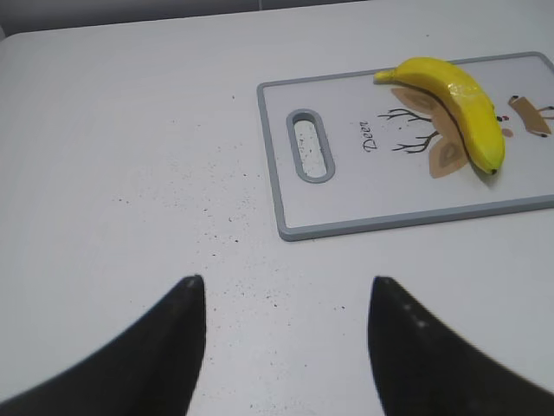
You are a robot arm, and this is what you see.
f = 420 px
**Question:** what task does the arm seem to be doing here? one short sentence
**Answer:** It seems to be picking up the banana from the cutting board or placing it there.

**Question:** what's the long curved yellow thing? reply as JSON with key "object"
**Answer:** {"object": "banana"}

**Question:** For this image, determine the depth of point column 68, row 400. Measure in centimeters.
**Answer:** 6.3 centimetres.

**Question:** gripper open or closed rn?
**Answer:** open

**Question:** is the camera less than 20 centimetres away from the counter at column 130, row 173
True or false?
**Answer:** False.

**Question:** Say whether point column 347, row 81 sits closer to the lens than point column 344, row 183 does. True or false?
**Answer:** False.

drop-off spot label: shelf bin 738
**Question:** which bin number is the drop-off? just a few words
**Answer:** bin 738

